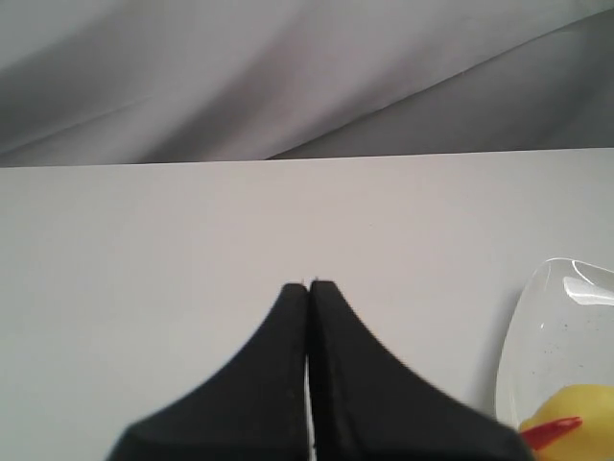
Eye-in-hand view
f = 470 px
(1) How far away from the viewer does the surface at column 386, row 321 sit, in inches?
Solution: 15.4 in
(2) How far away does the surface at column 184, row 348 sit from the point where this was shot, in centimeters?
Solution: 36.9 cm
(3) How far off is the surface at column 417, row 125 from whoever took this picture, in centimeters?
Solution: 84.2 cm
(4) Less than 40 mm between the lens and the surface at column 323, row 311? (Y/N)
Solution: N
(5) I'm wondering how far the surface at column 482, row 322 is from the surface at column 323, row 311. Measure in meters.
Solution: 0.328 m
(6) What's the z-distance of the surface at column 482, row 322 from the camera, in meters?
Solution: 0.386 m
